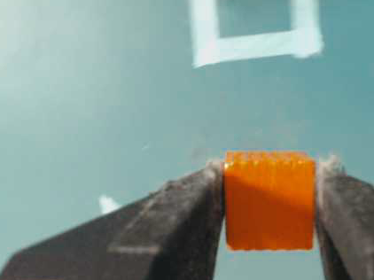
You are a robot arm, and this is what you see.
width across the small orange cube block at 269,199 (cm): 2
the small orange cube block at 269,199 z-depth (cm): 14
